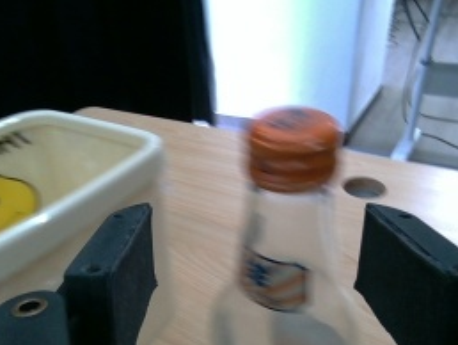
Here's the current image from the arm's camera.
<question>Say how far the bottle at pixel (283,319) is from the orange cap at pixel (293,137). (in centimetres)</question>
<answer>6.1</answer>
<question>For my lab report, what is the width of the orange cap? (in centimetres)</question>
<answer>2.4</answer>
<question>Which is closer to the camera if you compare the bottle and the orange cap?</question>
<answer>orange cap</answer>
